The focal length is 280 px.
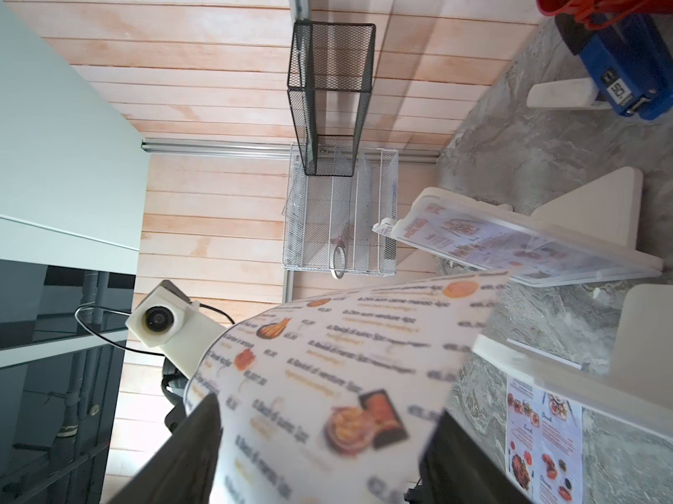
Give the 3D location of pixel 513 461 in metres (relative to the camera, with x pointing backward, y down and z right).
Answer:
(-0.473, 0.312, 0.281)

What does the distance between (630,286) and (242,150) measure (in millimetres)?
916

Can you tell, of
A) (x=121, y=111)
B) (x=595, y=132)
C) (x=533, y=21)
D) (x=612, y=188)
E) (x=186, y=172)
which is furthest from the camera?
(x=186, y=172)

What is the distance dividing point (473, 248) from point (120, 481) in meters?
1.104

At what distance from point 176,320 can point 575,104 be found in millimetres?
461

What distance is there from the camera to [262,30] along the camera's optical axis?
1.707 ft

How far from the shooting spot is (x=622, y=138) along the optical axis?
320 mm

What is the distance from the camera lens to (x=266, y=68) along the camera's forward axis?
1.988 feet

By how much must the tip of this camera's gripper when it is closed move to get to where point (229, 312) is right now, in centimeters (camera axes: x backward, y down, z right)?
(-76.8, 12.5, -33.2)

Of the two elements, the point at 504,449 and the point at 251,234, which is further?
the point at 251,234

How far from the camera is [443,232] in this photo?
35.4cm

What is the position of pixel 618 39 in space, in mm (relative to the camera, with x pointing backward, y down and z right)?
(-293, -195, 276)

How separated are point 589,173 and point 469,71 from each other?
34.7 cm

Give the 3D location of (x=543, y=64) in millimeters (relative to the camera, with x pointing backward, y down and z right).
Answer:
(-440, -262, 308)

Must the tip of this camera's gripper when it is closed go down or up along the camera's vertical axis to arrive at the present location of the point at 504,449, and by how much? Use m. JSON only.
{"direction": "down", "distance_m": 0.261}

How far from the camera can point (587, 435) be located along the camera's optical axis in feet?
1.144

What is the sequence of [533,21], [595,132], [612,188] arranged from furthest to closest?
1. [533,21]
2. [595,132]
3. [612,188]

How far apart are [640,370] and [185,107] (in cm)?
96.1

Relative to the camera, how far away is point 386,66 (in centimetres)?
58.8

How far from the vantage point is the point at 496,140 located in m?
0.555

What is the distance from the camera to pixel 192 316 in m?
0.227

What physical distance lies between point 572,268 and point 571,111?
0.666 feet

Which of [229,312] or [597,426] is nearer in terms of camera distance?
[597,426]

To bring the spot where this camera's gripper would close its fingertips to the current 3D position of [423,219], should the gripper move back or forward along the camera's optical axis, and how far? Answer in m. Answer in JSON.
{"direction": "forward", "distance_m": 0.238}

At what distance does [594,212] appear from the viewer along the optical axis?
1.108 ft

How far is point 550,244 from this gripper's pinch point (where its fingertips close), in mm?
297

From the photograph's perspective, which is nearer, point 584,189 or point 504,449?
point 584,189
